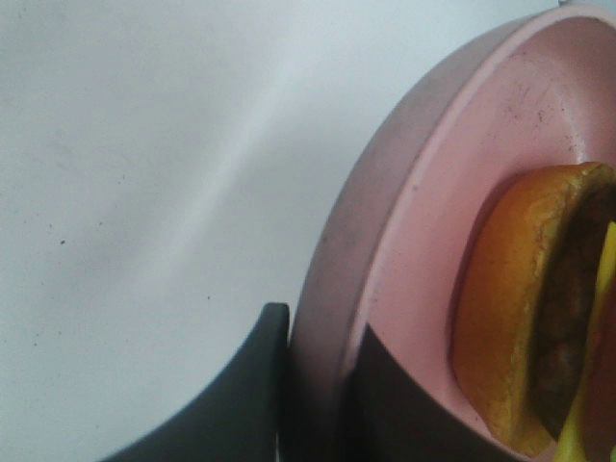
Estimate the distance from the camera to the surface at <480, 115>.
Options: 10.1 inches | 5.5 inches

5.5 inches

Can you see whether the surface at <196, 381> or the surface at <595, 121> is farther from the camera?
Options: the surface at <595, 121> | the surface at <196, 381>

the surface at <196, 381>

What's the as-the-crow-flies distance from the surface at <13, 206> to the surface at <197, 437>?
Options: 3.6 inches | 1.0 inches | 1.9 inches | 7.0 inches

7.0 inches

How far off is the surface at <538, 366> from whoever took this picture?
Options: 3.8 inches | 5.4 inches

5.4 inches

From where this photo was taken, how far away is the surface at <197, 437>?
Options: 2.5 inches | 3.7 inches | 5.5 inches

2.5 inches

How much distance separates the camera from the surface at <164, 367>?
Options: 20.3 inches | 4.6 inches | 9.7 inches

9.7 inches

